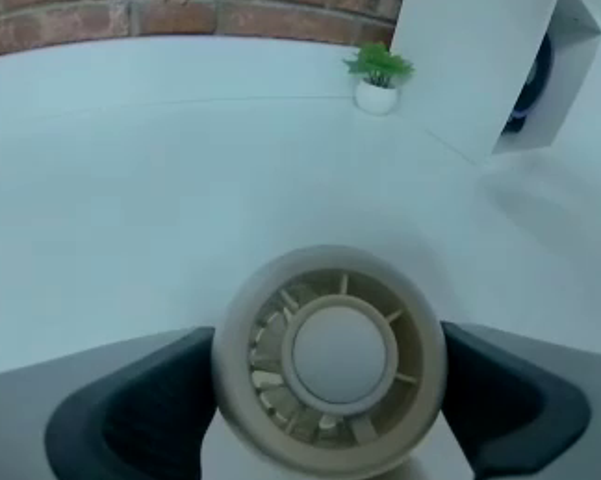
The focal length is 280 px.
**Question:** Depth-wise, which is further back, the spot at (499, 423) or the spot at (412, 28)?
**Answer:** The spot at (412, 28)

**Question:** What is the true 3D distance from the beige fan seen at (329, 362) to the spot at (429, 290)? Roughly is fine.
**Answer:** About 13 cm

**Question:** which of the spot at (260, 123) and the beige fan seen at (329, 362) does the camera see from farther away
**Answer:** The spot at (260, 123)

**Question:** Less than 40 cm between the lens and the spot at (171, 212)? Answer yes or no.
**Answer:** Yes

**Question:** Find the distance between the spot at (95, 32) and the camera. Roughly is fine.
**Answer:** About 28 cm

